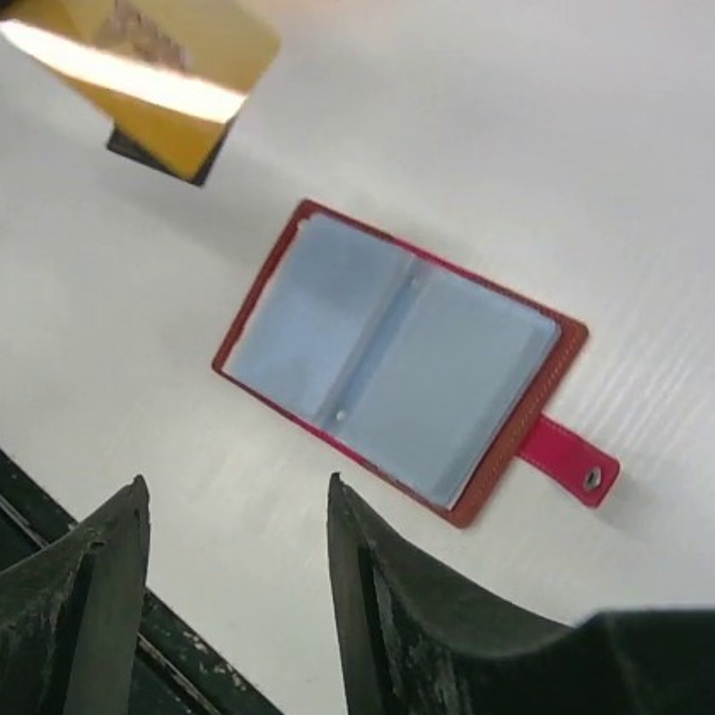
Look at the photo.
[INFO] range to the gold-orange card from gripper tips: 0.147 metres
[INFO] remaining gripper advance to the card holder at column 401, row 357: 0.141 metres
